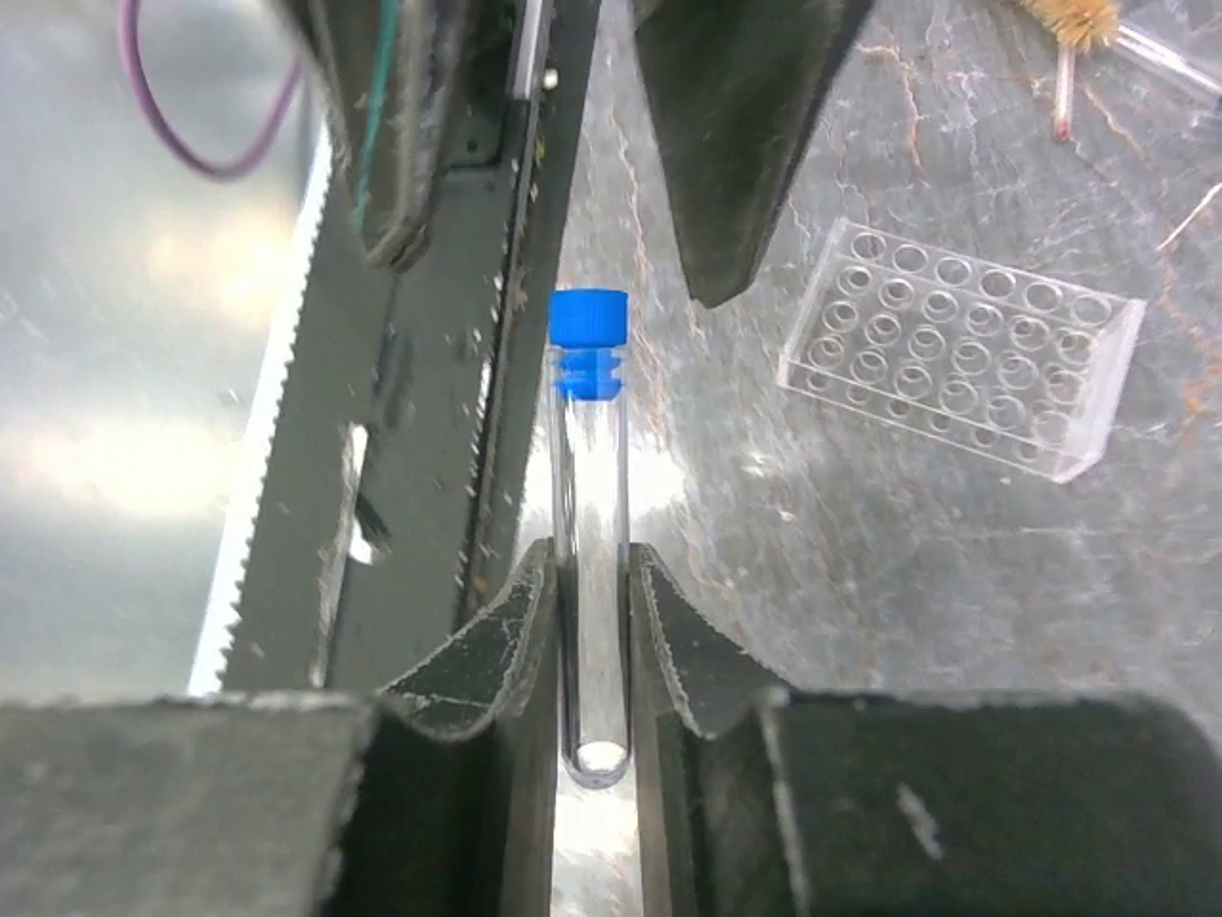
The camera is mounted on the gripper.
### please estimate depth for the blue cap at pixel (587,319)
11 centimetres

